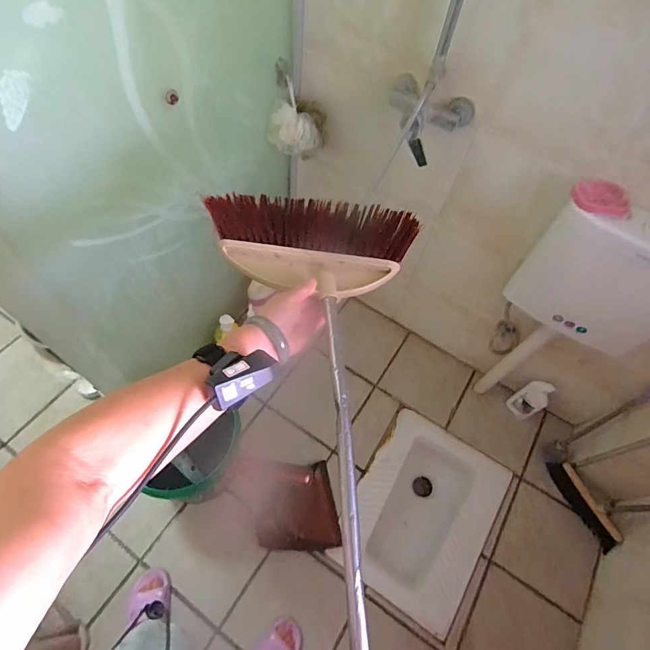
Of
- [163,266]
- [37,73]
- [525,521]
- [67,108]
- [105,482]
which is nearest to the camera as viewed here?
[105,482]

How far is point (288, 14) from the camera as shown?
97.0cm

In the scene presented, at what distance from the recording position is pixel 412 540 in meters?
1.351

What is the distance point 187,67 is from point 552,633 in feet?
5.914

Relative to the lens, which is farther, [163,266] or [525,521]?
[525,521]

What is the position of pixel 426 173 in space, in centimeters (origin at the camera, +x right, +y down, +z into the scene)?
(28.6, -42.4, 110.9)

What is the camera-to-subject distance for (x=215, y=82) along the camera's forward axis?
893mm

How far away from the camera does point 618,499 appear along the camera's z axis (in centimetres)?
127.8

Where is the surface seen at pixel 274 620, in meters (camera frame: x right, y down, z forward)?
(-0.149, 0.865, 1.154)

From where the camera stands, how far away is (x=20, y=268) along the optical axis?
2.486 feet

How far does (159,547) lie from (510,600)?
1.120 meters

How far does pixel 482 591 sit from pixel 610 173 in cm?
127.3

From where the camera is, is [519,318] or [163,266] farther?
[519,318]

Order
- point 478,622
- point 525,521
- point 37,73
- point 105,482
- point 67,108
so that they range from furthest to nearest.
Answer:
point 525,521
point 478,622
point 67,108
point 37,73
point 105,482

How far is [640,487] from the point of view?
1.217 meters

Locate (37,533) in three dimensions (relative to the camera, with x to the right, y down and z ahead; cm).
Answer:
(-17.6, 12.7, 24.0)

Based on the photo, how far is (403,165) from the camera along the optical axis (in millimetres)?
1125

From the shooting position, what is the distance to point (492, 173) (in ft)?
3.326

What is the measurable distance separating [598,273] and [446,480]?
90.3 cm

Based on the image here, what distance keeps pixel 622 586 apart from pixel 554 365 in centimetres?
67.0

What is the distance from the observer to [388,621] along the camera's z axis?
1224mm

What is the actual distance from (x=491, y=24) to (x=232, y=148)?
0.654 meters

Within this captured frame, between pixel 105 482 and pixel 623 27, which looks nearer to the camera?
pixel 105 482
